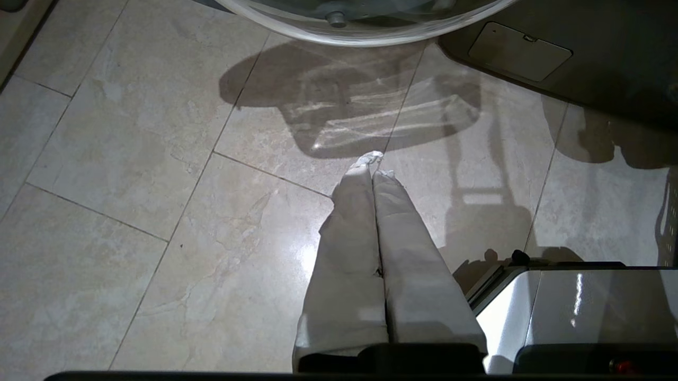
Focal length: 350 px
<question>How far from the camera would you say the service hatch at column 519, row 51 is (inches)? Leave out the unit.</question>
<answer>25.7</answer>
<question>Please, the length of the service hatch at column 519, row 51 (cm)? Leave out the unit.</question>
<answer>16.2</answer>
